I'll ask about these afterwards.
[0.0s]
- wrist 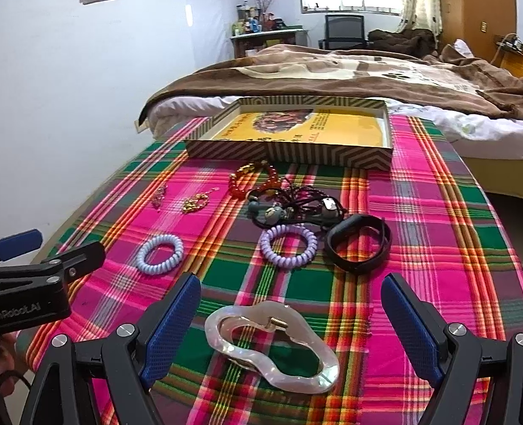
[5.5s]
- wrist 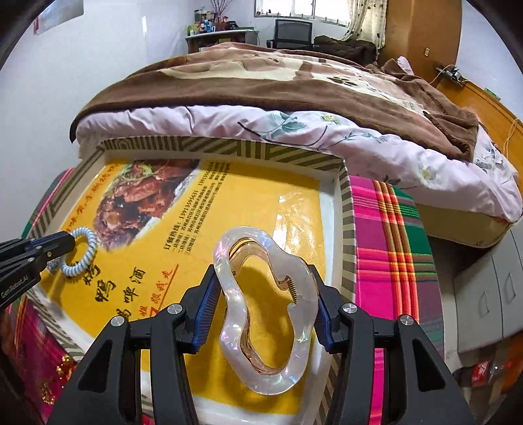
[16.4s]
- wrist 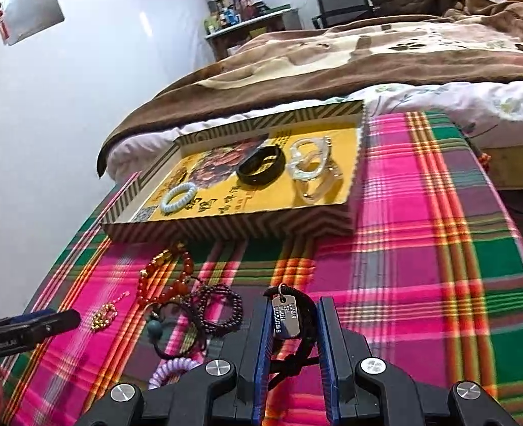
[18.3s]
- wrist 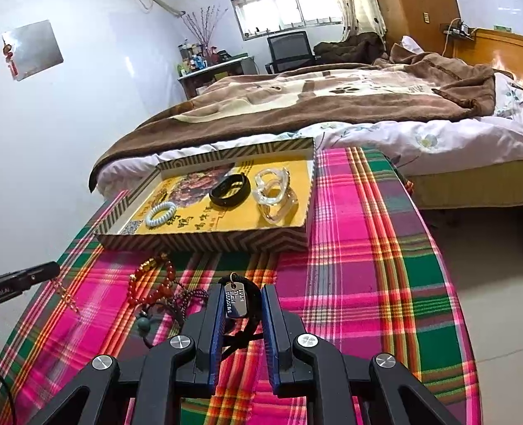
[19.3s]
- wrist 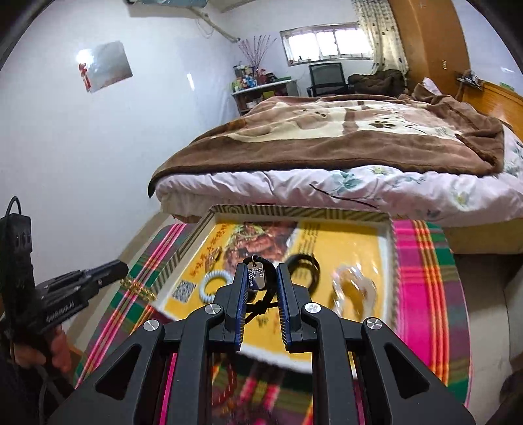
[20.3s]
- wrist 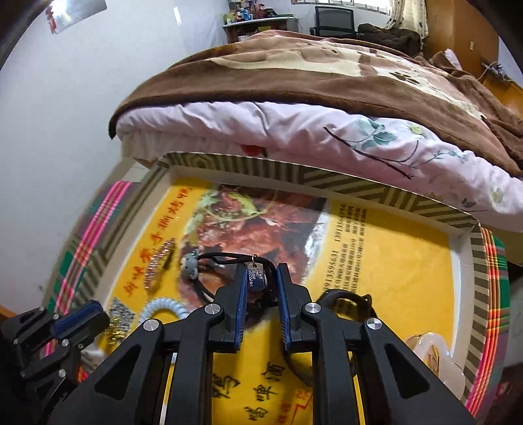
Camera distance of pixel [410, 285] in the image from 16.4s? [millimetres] 194
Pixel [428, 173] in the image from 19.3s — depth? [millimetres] 411
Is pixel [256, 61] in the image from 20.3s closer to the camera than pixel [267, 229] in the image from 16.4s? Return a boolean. False
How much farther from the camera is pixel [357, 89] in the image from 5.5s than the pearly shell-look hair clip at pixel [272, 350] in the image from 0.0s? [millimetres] 447
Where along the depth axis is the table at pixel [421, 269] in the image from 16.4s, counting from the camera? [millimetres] 200
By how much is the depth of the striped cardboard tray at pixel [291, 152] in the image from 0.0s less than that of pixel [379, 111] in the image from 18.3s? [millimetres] 382
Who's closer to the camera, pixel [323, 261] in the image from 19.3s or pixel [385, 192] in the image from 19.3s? pixel [323, 261] in the image from 19.3s
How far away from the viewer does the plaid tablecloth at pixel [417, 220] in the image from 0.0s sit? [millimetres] 240
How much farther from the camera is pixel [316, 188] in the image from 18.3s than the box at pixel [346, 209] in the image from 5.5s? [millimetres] 206
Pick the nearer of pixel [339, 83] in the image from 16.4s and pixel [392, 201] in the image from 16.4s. pixel [392, 201] in the image from 16.4s
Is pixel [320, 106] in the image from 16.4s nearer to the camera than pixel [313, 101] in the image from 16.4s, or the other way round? pixel [320, 106] in the image from 16.4s
